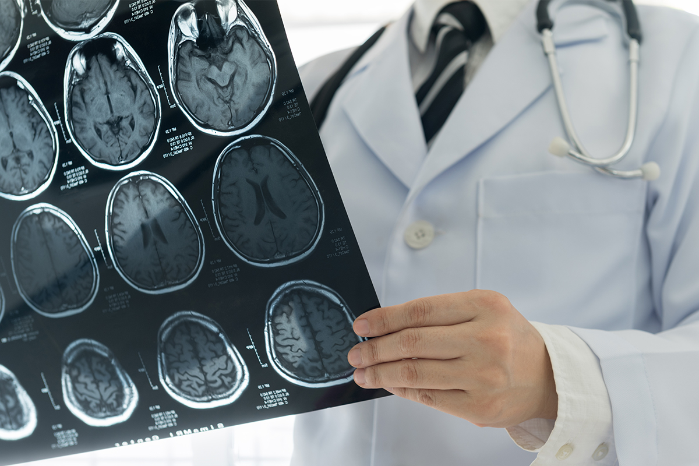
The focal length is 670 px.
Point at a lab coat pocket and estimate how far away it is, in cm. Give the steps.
Position in the image: (561, 245)
Endpoints: (479, 210), (635, 277)
Apparent size = sqrt((635 - 479)^2 + (277 - 210)^2) = 170 px
True size ≈ 14.0 cm
Distance = focal length * true size / apparent size = 670 * 14.0 / 170 = 55.2 cm
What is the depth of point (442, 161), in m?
0.572
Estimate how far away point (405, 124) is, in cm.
61.1
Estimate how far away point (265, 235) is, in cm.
43.3
